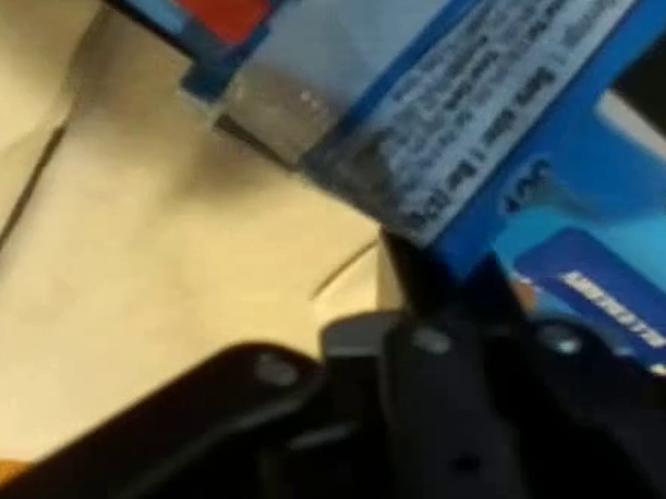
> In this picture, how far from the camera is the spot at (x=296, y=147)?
That's 0.171 m.
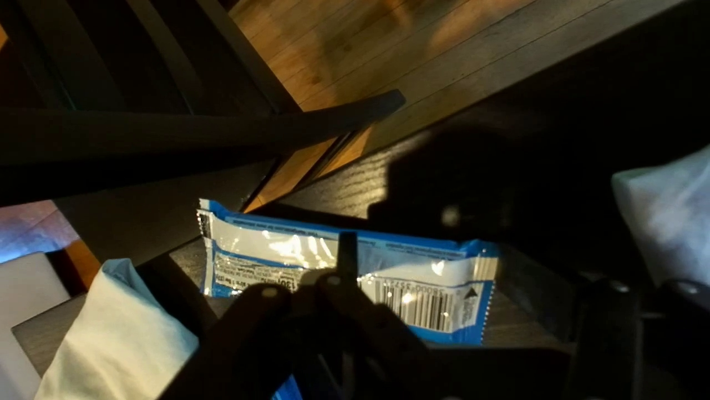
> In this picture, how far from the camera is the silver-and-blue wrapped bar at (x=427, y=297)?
That's 0.170 m.
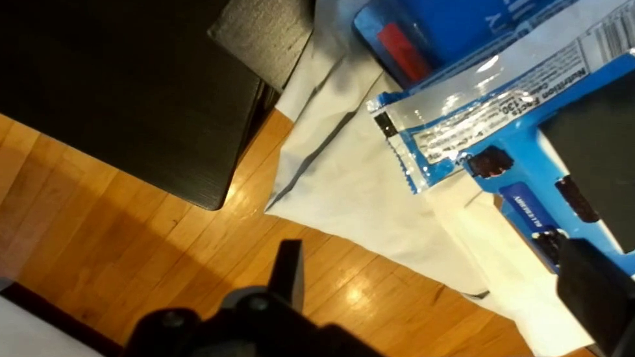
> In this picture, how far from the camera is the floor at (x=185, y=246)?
That's 1.265 m.
